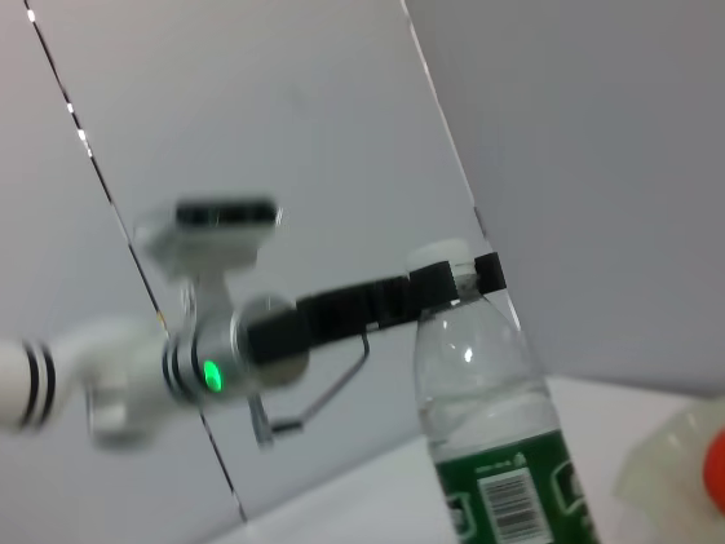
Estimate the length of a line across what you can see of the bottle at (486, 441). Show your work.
Physical size ≈ 6.5 cm
Opposite edges: (433, 459), (557, 419)
Size in pixels = √((557 − 433)² + (459 − 419)²) = 130 px
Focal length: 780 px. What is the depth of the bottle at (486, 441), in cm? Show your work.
Distance = focal length × physical size / size in pixels = 780 × 6.5 / 130 = 39.0 cm
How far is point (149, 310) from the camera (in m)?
0.858
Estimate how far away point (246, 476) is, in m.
0.895
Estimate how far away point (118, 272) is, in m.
0.844
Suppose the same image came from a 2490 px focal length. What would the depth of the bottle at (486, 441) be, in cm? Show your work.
Distance = focal length × physical size / size in pixels = 2490 × 6.5 / 130 = 124.5 cm
